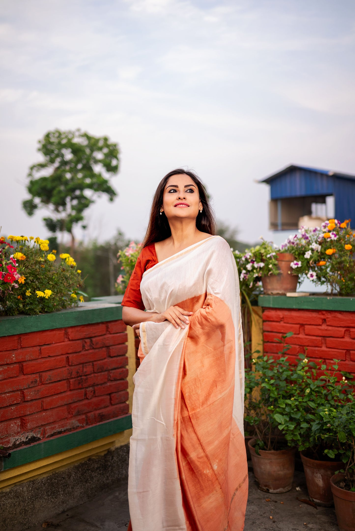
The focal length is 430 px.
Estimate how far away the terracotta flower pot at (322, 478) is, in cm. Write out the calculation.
Opposite edges: (300, 451), (333, 505)
Physical size ~ 42.8 cm
Size in the image = sqrt((333 - 300)**2 + (505 - 451)**2) = 63 px
Distance from the camera = focal length * physical size / size in the image = 430 * 42.8 / 63 = 292.1 cm
